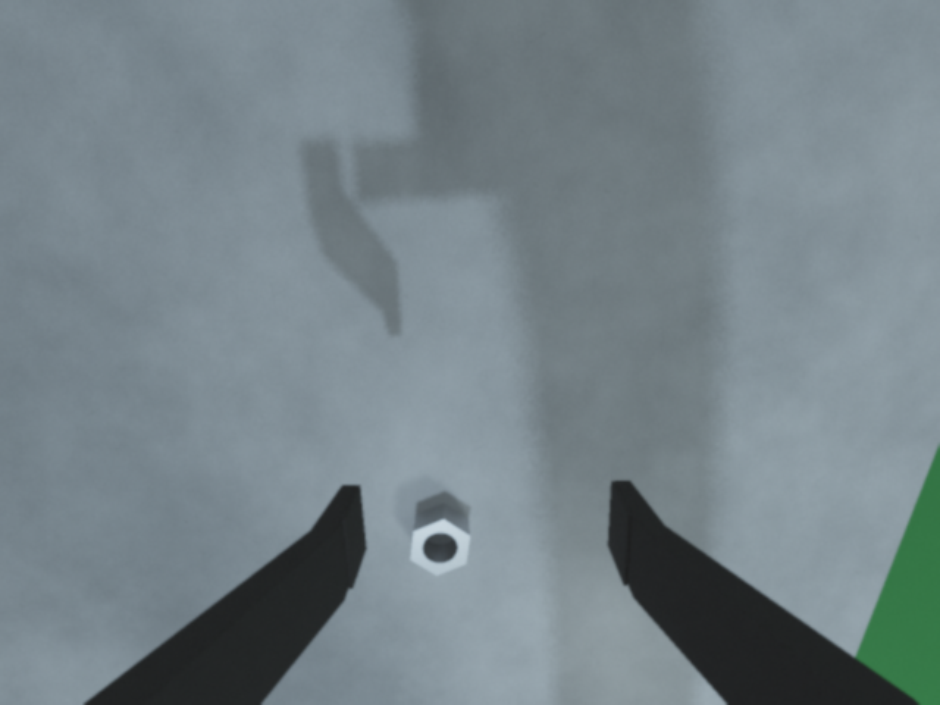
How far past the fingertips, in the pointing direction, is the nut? approx. 78 millimetres
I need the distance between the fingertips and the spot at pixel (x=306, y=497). approx. 123 millimetres
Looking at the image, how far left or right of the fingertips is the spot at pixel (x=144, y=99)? left 127 millimetres
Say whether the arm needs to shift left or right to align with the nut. left
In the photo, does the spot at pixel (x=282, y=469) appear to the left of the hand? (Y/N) Y
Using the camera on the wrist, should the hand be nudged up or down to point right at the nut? down
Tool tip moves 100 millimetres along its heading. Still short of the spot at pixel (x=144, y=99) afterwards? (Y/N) N
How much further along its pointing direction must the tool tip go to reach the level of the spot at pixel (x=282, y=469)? approx. 79 millimetres
